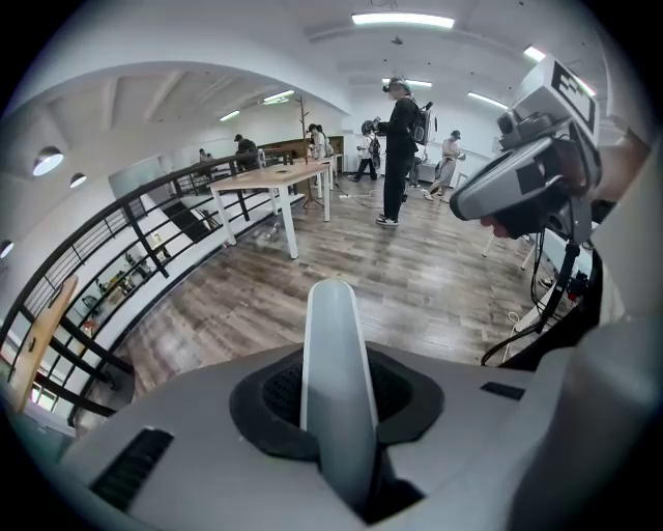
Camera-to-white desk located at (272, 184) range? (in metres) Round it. 1.0
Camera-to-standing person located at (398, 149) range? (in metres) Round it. 1.3
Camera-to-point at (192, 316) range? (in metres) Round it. 1.0
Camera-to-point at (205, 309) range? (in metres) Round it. 1.0
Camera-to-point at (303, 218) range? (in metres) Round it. 2.2
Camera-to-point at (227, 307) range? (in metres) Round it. 1.0
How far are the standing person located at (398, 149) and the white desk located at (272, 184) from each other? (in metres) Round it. 1.3
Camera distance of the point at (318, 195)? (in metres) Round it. 3.1
